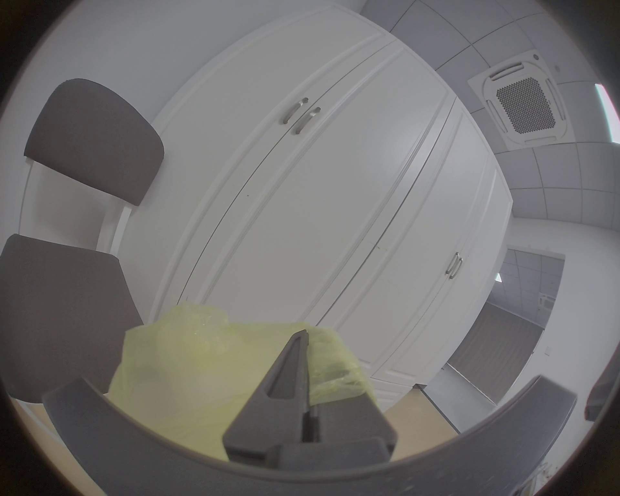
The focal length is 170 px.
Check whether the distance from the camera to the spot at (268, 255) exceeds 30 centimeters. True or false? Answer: True.
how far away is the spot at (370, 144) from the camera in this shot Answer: 43.2 centimeters.
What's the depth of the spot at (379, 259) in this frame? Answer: 49.7 centimeters.
